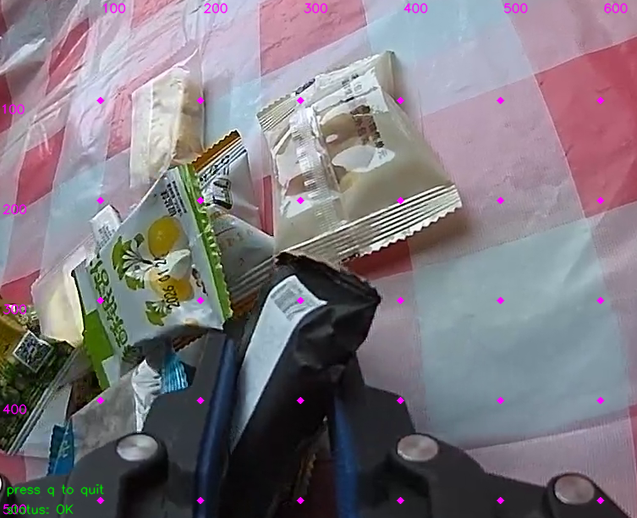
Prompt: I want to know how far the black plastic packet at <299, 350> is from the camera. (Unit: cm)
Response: 9.3 cm

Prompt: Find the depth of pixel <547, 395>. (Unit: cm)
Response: 13.0 cm

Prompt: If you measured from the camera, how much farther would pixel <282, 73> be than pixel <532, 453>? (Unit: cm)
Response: 9.7 cm

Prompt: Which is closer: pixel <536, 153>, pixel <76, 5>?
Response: pixel <536, 153>

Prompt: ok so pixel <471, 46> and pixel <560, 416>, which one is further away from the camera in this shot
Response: pixel <471, 46>

